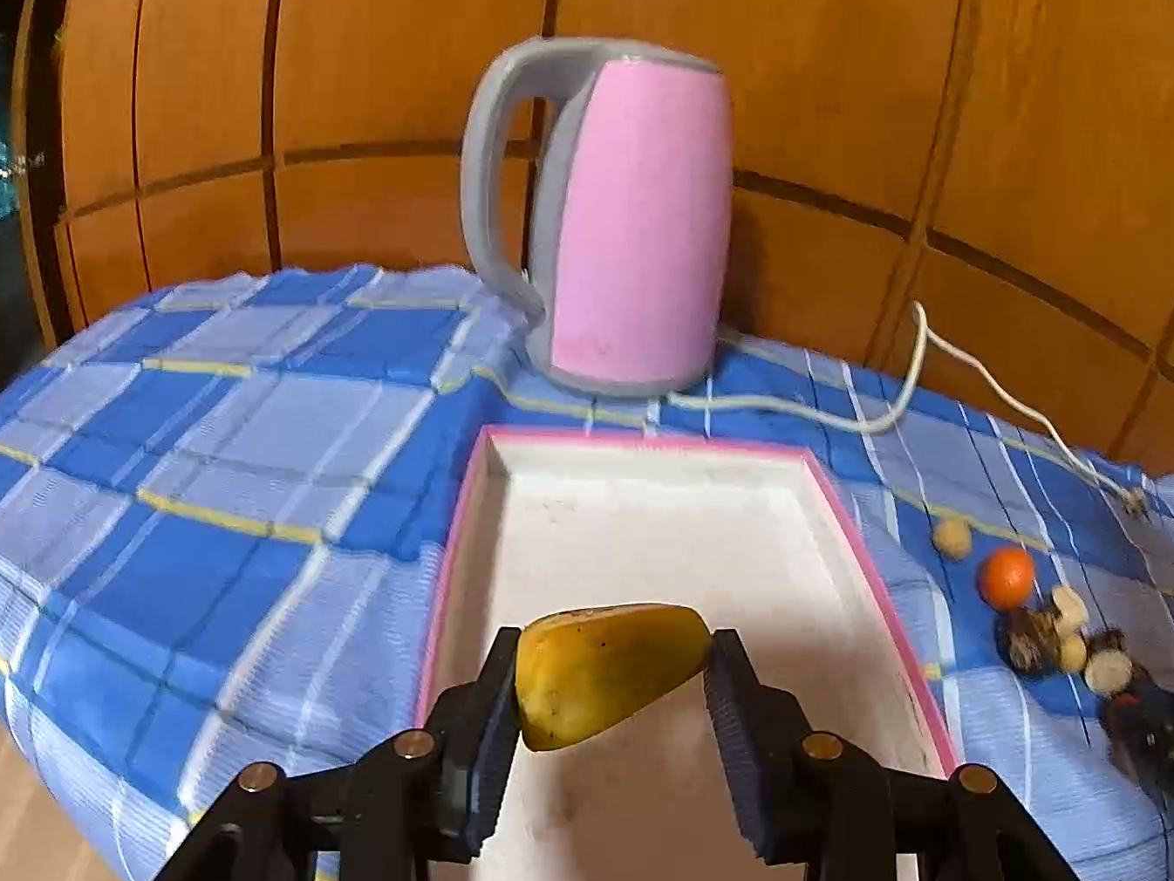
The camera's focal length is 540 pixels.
* **the yellow fruit at (x=587, y=665) width (real):** 0.02 m.
* **the blue checked cloth z-depth:** 0.23 m.
* **the yellow fruit at (x=587, y=665) distance from lens:** 0.10 m.
